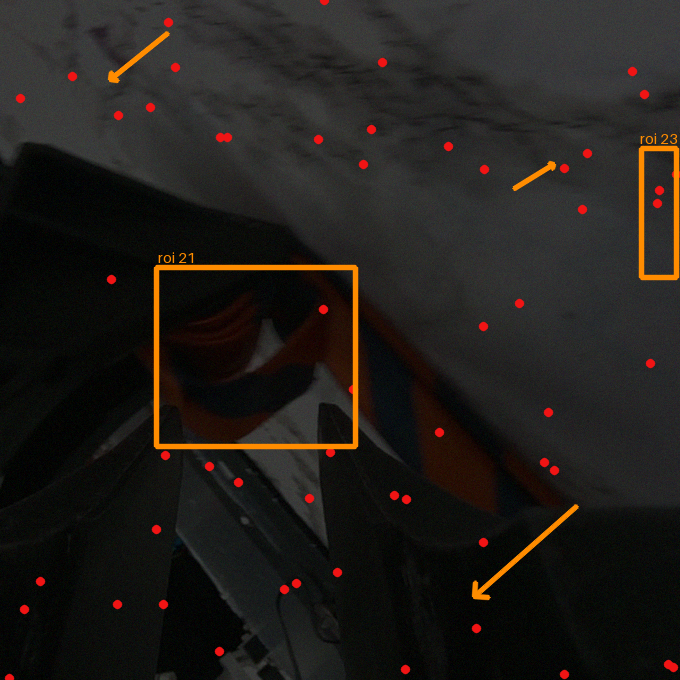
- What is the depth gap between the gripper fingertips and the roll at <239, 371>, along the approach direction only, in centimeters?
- 2.3 centimeters
